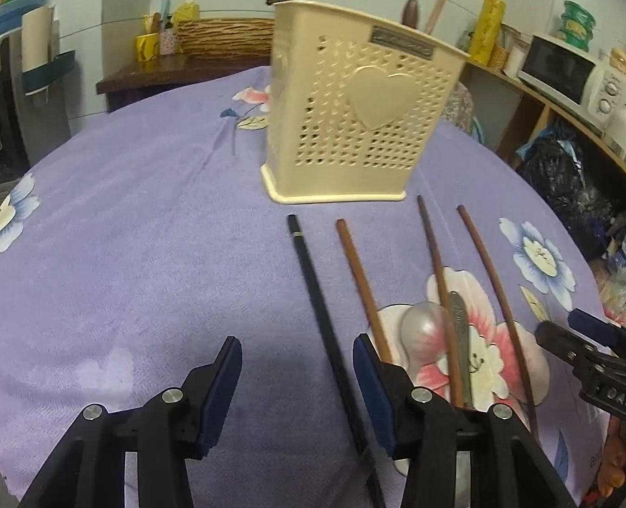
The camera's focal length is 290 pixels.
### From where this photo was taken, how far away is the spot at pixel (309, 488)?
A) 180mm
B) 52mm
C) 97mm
C

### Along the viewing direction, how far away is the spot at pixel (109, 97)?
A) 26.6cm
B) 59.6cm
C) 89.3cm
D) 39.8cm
B

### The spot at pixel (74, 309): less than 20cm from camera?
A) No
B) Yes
B

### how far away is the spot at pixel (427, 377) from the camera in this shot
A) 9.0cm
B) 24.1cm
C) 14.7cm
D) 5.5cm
C

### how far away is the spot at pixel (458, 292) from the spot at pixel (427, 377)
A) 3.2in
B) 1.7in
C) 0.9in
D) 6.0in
A

